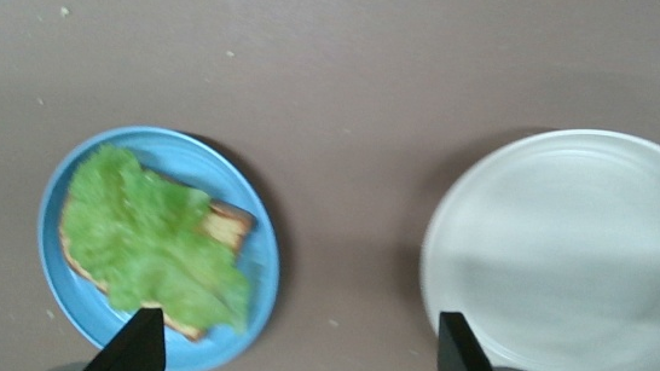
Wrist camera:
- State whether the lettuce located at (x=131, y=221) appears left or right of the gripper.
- Left.
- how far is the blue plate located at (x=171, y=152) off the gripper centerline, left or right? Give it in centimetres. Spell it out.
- Left: eleven centimetres.
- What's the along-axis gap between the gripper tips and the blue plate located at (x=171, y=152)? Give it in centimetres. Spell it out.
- Nineteen centimetres.
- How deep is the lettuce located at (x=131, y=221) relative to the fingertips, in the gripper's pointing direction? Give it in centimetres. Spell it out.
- Seventeen centimetres.
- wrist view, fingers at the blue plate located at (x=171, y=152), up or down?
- Up.
